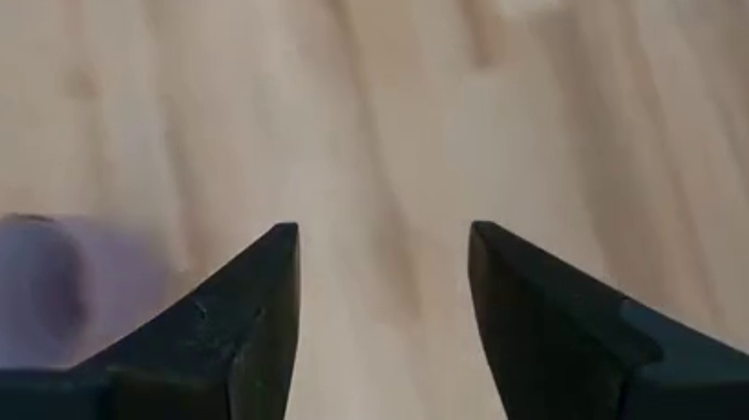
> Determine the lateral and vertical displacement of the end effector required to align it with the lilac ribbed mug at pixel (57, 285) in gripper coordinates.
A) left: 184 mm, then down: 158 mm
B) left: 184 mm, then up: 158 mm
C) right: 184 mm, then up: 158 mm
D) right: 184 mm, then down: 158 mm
A
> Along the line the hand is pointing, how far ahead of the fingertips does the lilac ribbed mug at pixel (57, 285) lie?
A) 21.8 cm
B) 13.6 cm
A
